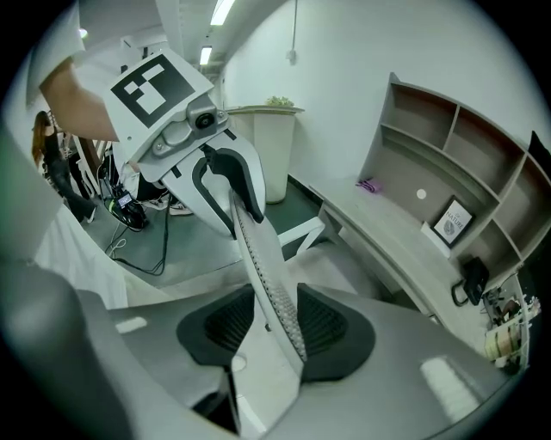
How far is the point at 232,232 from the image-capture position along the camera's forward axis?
0.127 metres

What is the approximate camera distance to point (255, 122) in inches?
30.00

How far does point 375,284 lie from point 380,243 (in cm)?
50.7

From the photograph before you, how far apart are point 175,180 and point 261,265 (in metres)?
0.108

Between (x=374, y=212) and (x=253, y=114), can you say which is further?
(x=253, y=114)

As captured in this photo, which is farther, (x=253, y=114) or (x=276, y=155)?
(x=276, y=155)

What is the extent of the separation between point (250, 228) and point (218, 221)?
34mm

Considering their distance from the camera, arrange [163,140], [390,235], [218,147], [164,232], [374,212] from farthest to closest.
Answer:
[164,232], [374,212], [390,235], [218,147], [163,140]

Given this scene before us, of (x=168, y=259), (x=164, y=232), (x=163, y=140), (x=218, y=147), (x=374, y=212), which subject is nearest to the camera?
(x=163, y=140)

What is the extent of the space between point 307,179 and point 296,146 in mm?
347

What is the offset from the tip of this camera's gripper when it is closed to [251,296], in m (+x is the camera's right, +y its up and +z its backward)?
(-0.012, -0.011, 0.007)

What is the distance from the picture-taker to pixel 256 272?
0.094 meters

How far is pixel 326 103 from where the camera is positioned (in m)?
0.713

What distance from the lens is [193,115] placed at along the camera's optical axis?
77 mm

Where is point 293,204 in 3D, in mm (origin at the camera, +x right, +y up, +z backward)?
(165, 138, -1168)

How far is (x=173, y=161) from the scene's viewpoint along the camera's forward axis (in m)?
0.095

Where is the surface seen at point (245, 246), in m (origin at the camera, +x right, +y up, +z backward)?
(-0.026, -0.023, -0.111)

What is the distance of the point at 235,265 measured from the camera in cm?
75.1

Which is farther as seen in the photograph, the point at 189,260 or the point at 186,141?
the point at 189,260

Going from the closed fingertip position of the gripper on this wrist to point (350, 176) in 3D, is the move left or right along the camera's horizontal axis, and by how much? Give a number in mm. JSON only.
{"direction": "right", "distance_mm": 468}

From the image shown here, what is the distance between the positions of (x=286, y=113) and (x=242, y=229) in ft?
2.929

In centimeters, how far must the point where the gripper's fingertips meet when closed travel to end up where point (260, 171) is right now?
11.1

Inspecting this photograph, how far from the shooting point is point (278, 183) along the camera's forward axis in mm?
1058

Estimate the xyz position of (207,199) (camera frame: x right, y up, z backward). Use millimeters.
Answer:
(-63, 19, -114)

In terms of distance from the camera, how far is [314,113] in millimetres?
835

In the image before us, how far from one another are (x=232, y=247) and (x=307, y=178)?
0.900 metres

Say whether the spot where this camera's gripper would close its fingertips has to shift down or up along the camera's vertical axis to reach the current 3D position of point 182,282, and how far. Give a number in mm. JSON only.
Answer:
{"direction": "down", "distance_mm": 306}
